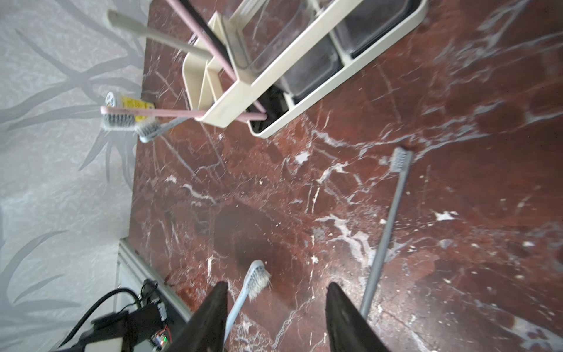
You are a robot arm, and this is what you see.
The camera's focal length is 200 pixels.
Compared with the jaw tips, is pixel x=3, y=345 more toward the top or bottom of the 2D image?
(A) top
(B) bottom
(B) bottom
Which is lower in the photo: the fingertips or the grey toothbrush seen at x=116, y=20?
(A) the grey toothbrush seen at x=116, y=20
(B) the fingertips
(B) the fingertips
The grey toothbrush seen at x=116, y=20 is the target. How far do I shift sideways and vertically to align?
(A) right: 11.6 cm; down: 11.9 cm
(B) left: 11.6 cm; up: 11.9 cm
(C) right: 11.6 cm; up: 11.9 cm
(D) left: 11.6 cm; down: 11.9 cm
(B) left: 11.6 cm; up: 11.9 cm
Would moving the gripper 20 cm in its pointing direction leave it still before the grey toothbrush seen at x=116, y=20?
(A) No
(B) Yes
(A) No
